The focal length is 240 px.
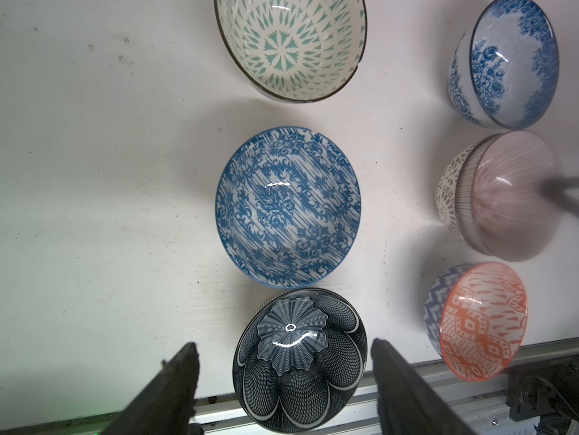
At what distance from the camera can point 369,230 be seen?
0.272 metres

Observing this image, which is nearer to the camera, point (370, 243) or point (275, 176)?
point (275, 176)

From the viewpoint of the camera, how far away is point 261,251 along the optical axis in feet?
0.721

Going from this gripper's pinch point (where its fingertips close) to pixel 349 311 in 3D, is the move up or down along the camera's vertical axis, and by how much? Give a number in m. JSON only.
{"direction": "down", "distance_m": 0.026}

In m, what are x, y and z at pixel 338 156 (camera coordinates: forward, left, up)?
(0.199, -0.040, 0.047)

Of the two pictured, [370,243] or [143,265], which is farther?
[370,243]

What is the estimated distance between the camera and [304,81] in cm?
22.8

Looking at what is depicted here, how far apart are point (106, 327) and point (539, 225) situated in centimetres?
42.2

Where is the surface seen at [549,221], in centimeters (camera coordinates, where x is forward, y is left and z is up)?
(24.1, -25.7, -0.4)

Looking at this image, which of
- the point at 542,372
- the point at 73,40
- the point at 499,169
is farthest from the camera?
the point at 542,372

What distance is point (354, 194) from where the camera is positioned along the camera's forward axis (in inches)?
8.06

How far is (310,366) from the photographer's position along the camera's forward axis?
0.793 feet

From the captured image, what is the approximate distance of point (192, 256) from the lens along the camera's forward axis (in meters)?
0.227

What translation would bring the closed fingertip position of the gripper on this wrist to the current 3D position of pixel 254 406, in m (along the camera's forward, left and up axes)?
(0.102, 0.028, -0.093)

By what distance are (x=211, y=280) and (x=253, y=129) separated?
141mm

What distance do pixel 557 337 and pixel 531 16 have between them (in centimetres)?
41.3

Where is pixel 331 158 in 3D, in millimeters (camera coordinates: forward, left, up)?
(204, -35, 46)

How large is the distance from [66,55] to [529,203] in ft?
1.461

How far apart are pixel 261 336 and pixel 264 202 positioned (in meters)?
0.119

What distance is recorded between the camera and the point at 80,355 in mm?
210

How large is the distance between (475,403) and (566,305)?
7.93 inches

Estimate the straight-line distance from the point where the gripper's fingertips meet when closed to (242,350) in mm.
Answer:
116

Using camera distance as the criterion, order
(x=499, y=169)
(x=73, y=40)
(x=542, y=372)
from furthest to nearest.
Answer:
(x=542, y=372), (x=499, y=169), (x=73, y=40)

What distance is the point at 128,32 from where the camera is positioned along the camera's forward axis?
0.201 metres

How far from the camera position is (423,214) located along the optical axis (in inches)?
11.39

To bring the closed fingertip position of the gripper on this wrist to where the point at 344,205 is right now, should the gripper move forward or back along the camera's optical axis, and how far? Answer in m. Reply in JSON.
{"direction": "forward", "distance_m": 0.120}

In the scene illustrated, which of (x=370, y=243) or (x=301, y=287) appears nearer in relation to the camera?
(x=301, y=287)
